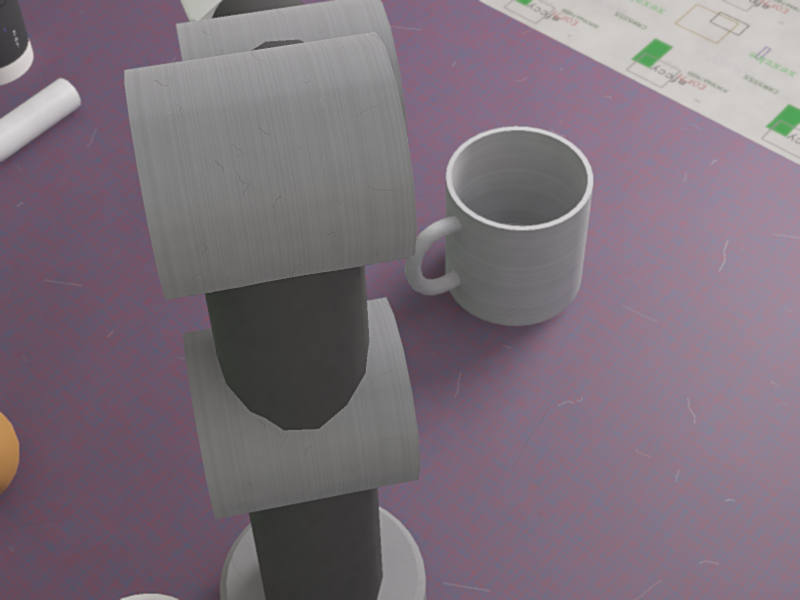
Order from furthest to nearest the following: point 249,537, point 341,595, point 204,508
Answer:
point 204,508, point 249,537, point 341,595

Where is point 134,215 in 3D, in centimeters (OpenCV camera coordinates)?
(-18.5, -5.9, 96.1)

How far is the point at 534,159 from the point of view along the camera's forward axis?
89.5 cm

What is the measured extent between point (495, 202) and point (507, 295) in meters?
0.085

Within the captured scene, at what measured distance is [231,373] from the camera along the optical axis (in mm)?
564

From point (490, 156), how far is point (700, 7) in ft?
5.707

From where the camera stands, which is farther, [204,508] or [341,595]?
[204,508]

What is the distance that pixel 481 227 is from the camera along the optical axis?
831 millimetres

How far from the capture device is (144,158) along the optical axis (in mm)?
458

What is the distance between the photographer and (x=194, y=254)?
470 millimetres

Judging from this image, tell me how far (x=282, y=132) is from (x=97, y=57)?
65.3 centimetres

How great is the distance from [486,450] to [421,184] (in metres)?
0.229

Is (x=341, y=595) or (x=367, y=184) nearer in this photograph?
(x=367, y=184)

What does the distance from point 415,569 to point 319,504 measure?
5.36 inches

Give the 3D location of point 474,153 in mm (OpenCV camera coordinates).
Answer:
(48, -94, 881)

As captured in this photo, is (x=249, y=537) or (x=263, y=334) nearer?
(x=263, y=334)

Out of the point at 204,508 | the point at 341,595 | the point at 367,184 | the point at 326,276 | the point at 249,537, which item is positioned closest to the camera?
the point at 367,184

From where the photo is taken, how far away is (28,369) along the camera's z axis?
87.5cm

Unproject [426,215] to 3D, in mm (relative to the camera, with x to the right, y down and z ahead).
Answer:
(18, -59, 956)

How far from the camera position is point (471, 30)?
42.71 inches

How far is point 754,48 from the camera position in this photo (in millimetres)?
2426

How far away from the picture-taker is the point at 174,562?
0.783 m

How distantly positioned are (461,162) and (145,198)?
43.7cm
